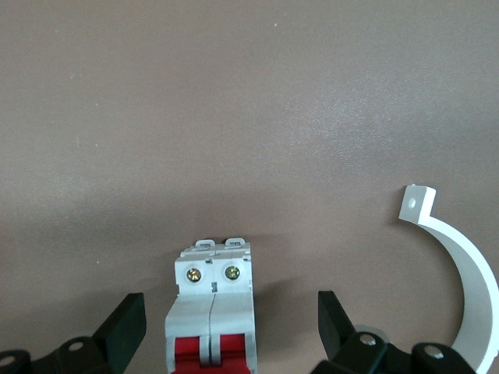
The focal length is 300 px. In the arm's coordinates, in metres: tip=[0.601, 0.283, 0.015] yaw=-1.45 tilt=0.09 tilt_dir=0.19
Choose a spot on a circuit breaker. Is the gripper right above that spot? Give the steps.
Circuit breaker: at (211, 312)
Where the gripper would land: (231, 298)
Gap right in the image ≈ -0.006 m
Gap up in the image ≈ 0.010 m, after correcting for the viewing angle (in raw pixels, the point is below the landing spot)
Image right, in the arm's axes = (cos(yaw), sin(yaw)) = (cos(-1.45), sin(-1.45)) = (0.121, -0.993)
Image up, in the arm's axes = (-sin(yaw), cos(yaw)) = (0.993, 0.121)
Move = gap right × image right + gap up × image up = -0.006 × (0.121, -0.993) + 0.010 × (0.993, 0.121) = (0.009, 0.007) m
New position = tip + move = (0.601, 0.283) + (0.009, 0.007) = (0.610, 0.290) m
Distance to move = √(0.009² + 0.007²) = 0.011 m
Lined up (within 0.02 m)? 0.011 < 0.02, so yes
